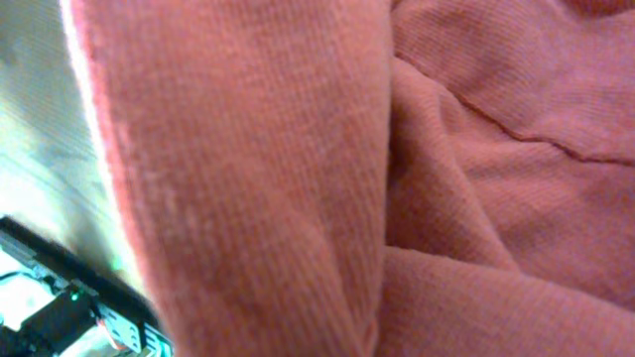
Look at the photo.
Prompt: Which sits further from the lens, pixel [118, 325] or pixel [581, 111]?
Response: pixel [118, 325]

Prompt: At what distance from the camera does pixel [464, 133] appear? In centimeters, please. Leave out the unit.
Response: 16.6

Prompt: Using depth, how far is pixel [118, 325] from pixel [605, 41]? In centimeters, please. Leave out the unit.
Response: 54.1

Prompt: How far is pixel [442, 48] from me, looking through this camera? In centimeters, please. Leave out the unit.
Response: 16.1

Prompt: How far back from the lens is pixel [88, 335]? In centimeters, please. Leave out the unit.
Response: 43.6

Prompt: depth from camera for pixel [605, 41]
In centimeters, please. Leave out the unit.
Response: 14.1

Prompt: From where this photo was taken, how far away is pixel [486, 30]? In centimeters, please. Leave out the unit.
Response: 15.1

